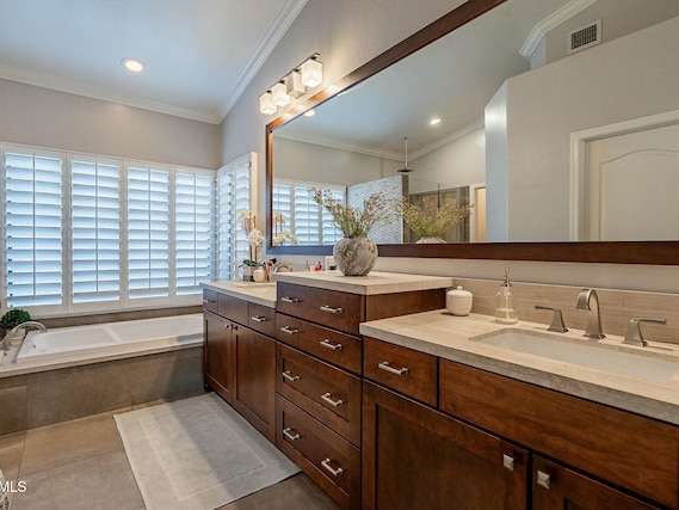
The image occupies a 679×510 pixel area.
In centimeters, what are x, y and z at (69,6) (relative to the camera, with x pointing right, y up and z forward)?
(-192, 177, 242)

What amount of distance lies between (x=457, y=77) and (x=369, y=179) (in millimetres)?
717

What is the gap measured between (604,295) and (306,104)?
7.32 feet

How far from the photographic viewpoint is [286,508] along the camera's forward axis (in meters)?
1.61

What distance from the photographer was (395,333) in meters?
1.24

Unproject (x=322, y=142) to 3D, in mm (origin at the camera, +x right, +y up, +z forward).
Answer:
(-126, 817, 2567)

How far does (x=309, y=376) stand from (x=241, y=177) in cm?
242

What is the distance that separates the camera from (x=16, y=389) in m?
2.19

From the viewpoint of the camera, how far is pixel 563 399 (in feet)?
2.77

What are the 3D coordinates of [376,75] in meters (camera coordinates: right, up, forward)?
(0.21, 1.06, 2.10)

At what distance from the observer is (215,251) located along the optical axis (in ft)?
13.3

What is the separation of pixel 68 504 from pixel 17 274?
89.2 inches

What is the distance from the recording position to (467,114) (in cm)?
168

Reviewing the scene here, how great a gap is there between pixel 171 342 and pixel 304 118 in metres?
2.05

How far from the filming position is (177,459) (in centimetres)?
195

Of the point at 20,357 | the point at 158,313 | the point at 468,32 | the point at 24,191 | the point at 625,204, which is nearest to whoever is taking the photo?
the point at 625,204

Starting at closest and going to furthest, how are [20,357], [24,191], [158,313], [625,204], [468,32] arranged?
1. [625,204]
2. [468,32]
3. [20,357]
4. [24,191]
5. [158,313]

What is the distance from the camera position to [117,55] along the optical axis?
293cm

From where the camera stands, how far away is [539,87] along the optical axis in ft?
4.60

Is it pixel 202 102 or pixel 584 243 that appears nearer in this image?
pixel 584 243

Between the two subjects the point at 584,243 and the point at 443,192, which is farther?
the point at 443,192

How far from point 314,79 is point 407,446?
231 cm
